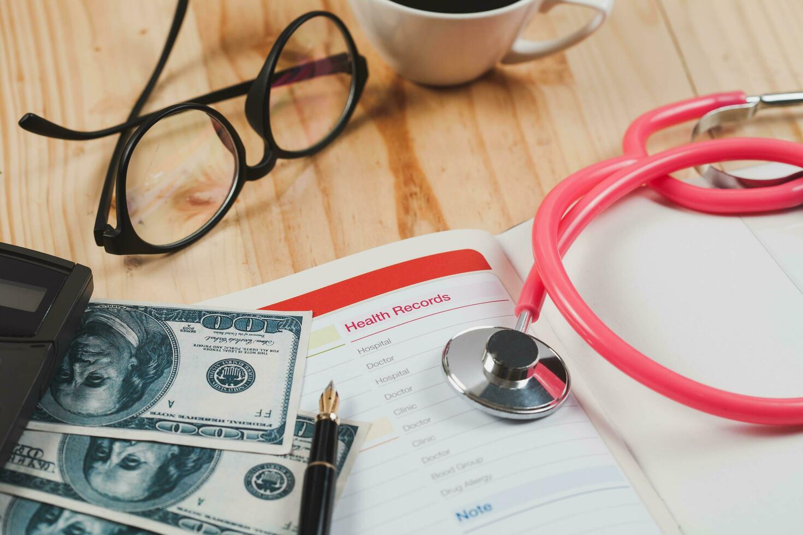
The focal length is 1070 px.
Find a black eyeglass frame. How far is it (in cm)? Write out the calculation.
Location: (243, 172)
Edges: (99, 203), (359, 54)
Size in pixels = √((359 - 99)² + (203 - 54)²) = 300 px
Actual size ≈ 12.1 cm
Distance from the camera = focal length · actual size / size in pixels = 1070 · 12.1 / 300 = 43.2 cm
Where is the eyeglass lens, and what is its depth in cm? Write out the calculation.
Location: (310, 85)
Edges: (292, 150), (328, 18)
Size in pixels = √((328 - 292)² + (150 - 18)²) = 137 px
Actual size ≈ 6.0 cm
Distance from the camera = focal length · actual size / size in pixels = 1070 · 6.0 / 137 = 46.9 cm
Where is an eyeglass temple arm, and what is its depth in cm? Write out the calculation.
Location: (208, 97)
Edges: (21, 126), (351, 61)
Size in pixels = √((351 - 21)² + (126 - 61)²) = 336 px
Actual size ≈ 14.6 cm
Distance from the camera = focal length · actual size / size in pixels = 1070 · 14.6 / 336 = 46.5 cm
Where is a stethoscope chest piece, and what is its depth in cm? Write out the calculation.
Location: (507, 372)
Edges: (444, 350), (568, 394)
Size in pixels = √((568 - 444)² + (394 - 350)²) = 132 px
Actual size ≈ 4.5 cm
Distance from the camera = focal length · actual size / size in pixels = 1070 · 4.5 / 132 = 36.5 cm
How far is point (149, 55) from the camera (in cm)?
49.1
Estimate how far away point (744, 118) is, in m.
0.481
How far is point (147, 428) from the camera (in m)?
0.363
